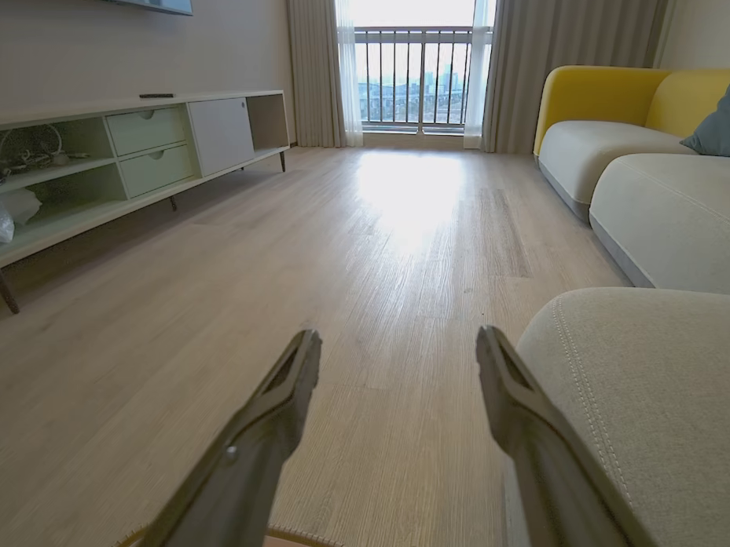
the seat near x=718, y=402 range from camera: 28 centimetres
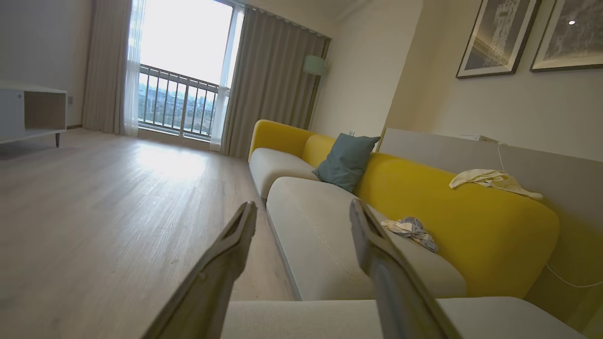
the surface at x=183, y=156 range from camera: 268 centimetres
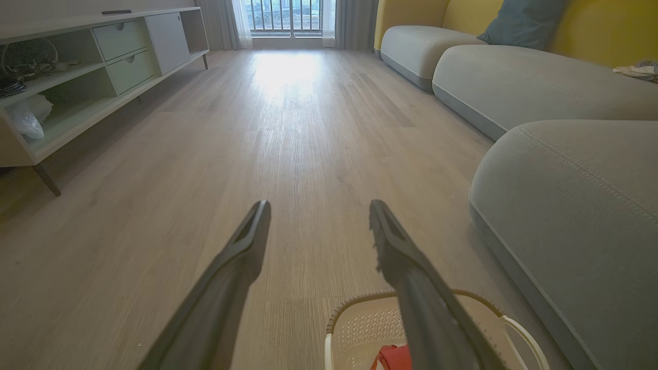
the blue pillow near x=518, y=23 range from camera: 142 centimetres
